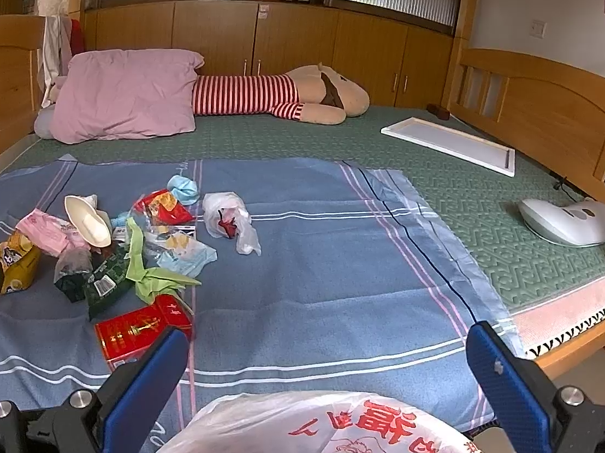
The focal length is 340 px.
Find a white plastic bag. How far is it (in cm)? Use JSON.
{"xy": [222, 208], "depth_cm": 48.4}
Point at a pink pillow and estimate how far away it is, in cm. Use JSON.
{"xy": [116, 92], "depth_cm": 85.2}
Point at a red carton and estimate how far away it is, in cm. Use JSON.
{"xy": [125, 336], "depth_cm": 29.3}
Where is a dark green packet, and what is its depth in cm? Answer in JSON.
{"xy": [107, 284], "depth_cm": 32.8}
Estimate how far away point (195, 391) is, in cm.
28.1
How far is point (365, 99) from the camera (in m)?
1.304
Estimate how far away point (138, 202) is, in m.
0.464
